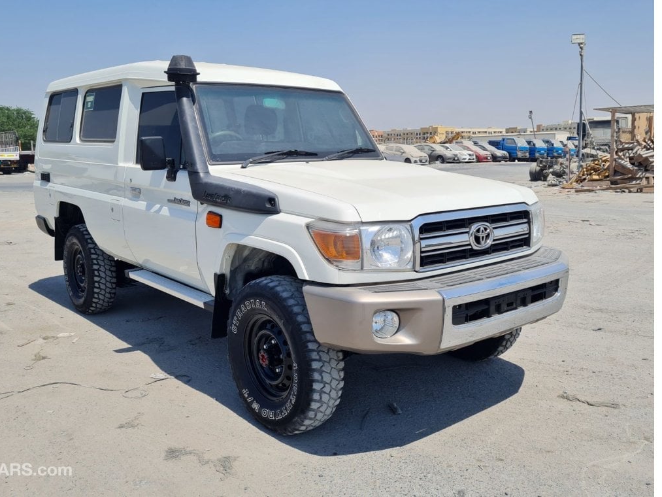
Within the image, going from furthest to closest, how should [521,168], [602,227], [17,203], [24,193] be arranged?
[521,168], [24,193], [17,203], [602,227]

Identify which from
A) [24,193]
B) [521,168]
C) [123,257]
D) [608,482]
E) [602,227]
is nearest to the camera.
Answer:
[608,482]

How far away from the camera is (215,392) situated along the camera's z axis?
4.55 metres

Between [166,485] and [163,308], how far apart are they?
3.48m

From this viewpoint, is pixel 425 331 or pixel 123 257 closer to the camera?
pixel 425 331

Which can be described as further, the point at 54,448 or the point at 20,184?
the point at 20,184

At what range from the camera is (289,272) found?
13.7 ft

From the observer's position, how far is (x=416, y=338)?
11.4 ft

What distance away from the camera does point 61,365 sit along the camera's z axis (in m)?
5.06

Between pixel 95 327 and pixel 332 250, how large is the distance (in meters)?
3.42

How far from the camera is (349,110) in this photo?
553 centimetres

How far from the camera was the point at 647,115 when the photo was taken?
78.0 feet

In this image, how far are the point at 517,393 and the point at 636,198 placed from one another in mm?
14065

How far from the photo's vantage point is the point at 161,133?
4967 mm

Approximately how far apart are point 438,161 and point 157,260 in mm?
35888

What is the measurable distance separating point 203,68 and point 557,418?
11.1ft

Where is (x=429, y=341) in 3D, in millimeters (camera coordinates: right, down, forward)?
(515, 486, 3502)

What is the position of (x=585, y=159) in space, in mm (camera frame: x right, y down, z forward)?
(11186, -3925, 29612)

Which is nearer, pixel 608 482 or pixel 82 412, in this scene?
pixel 608 482

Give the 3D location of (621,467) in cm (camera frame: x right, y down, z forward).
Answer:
(151, 114, 350)

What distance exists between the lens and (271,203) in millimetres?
3825

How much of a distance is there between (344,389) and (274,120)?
1.99m

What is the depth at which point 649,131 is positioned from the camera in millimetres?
21962
